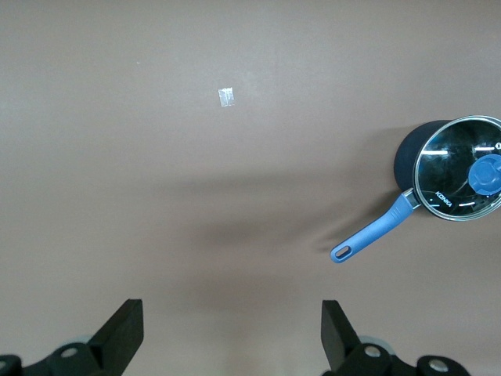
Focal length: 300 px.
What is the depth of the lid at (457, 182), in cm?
50.8
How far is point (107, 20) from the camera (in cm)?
50.8
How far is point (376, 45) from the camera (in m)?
0.519
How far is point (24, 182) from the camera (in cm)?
56.9
